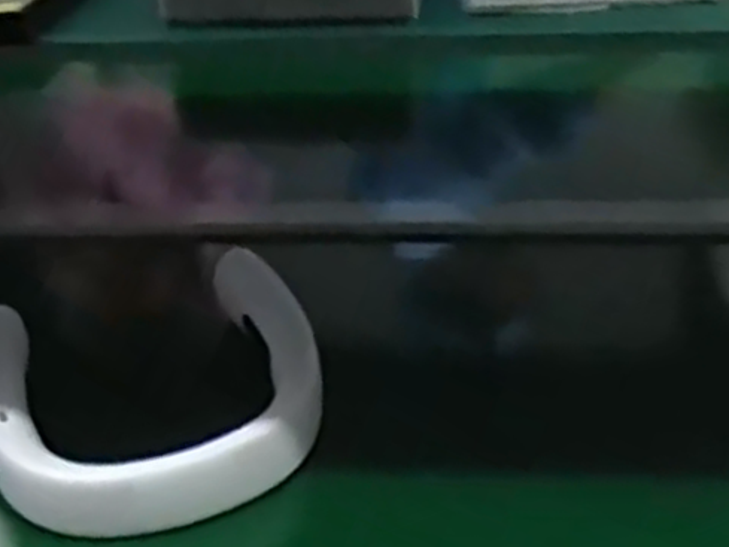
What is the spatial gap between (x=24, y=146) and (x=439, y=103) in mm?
701

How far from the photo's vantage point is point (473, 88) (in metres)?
1.448

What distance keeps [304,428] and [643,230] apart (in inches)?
20.06

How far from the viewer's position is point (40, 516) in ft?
1.821

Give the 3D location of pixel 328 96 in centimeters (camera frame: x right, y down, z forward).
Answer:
(-4.8, -23.7, 141.5)

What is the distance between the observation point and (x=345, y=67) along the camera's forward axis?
1.387 m

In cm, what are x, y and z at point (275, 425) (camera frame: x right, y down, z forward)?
(-4.8, 8.1, 57.6)

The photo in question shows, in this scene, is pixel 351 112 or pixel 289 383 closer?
pixel 289 383

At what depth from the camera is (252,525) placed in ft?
1.892

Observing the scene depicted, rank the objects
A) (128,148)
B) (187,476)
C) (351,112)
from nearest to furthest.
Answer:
1. (187,476)
2. (351,112)
3. (128,148)

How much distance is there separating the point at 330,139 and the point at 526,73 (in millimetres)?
285

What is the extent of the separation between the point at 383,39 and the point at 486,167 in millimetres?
286

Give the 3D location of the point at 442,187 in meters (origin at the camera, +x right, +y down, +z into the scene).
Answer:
(0.114, -0.127, 1.555)

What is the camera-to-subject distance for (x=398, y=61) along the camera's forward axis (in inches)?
54.77

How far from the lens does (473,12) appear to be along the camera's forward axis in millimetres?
1333

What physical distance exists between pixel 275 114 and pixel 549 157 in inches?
16.83

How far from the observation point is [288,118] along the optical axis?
1435 mm

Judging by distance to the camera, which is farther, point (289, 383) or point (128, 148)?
point (128, 148)

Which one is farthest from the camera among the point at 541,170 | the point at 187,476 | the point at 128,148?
the point at 128,148

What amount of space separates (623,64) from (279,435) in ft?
3.515

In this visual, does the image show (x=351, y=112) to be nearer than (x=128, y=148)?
Yes

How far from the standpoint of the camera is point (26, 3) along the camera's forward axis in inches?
53.81

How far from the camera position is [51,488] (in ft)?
1.798
